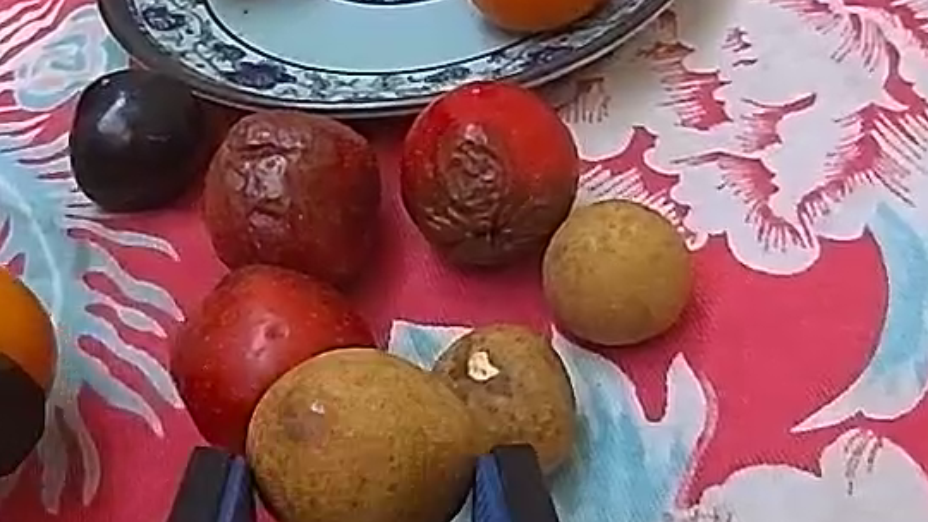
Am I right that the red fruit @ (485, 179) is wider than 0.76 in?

Yes.

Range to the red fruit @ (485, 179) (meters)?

Approx. 0.168 m.

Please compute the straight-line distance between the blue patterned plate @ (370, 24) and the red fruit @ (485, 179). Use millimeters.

Approx. 76 mm.

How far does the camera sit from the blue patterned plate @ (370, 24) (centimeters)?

Approx. 23.2 cm.

